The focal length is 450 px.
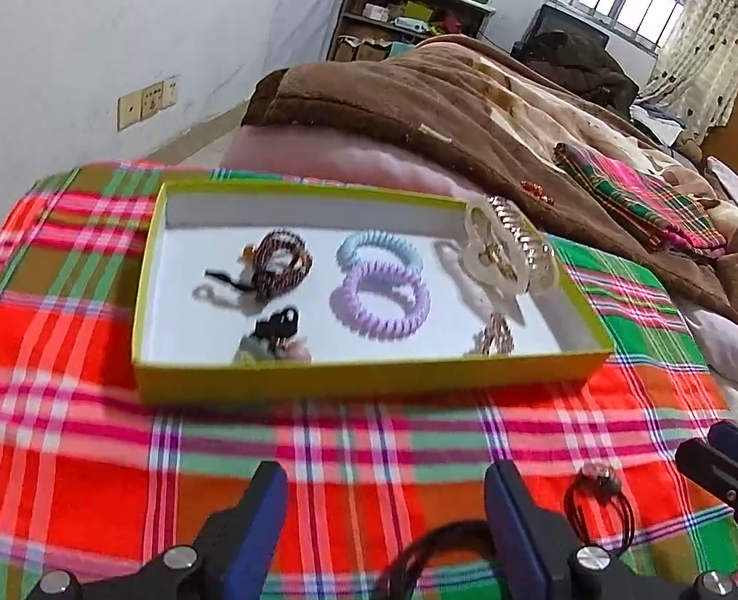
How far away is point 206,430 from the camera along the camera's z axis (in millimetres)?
182

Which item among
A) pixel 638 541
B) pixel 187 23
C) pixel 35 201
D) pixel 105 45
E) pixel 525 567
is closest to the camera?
pixel 525 567

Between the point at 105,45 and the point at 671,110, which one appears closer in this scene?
the point at 105,45

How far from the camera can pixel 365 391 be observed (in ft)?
0.700

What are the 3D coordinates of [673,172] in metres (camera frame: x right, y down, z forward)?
(0.881, -0.407, 1.056)

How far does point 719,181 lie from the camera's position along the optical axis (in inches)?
57.27

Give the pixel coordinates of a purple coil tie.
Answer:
(380, 310)

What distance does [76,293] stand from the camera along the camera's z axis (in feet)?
0.708

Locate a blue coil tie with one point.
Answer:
[376, 248]

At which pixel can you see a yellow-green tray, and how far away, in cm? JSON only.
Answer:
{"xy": [362, 377], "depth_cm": 20.3}

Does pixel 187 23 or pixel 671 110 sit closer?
pixel 187 23

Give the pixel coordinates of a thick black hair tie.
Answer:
[442,590]

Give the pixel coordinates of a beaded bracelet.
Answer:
[278,270]

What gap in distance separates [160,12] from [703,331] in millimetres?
1311

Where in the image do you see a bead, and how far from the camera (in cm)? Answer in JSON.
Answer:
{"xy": [598, 495], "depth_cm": 21.0}

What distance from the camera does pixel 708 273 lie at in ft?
2.294

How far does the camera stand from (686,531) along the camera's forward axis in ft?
0.662

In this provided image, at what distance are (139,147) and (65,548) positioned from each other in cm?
119.6

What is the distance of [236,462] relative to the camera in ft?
0.579

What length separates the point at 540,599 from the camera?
0.063m

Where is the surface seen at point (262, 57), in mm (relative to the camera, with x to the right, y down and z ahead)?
(-407, -941, 1509)

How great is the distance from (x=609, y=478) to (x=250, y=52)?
65.34 inches

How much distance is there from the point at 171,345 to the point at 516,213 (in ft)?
0.818
